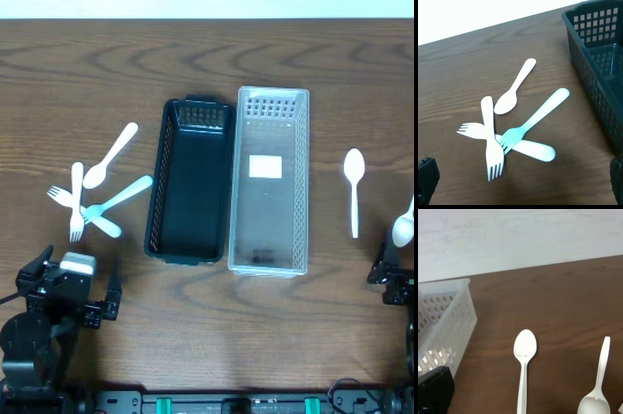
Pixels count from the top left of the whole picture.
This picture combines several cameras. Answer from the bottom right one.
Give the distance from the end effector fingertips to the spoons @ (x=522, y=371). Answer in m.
0.222

